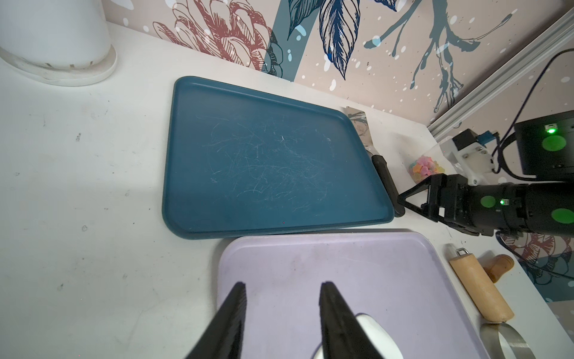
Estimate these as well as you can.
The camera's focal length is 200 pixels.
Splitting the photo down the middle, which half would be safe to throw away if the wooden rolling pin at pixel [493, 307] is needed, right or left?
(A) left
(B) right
(A)
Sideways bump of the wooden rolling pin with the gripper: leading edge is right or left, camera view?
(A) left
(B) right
(B)
